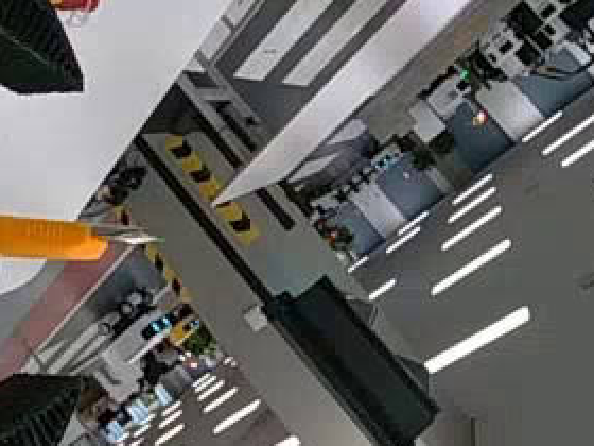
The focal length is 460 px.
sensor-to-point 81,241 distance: 0.23 metres
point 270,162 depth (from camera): 1.50 metres
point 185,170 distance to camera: 2.74 metres
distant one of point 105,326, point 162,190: Point 105,326
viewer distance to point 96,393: 9.16 metres
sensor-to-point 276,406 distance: 2.85 metres
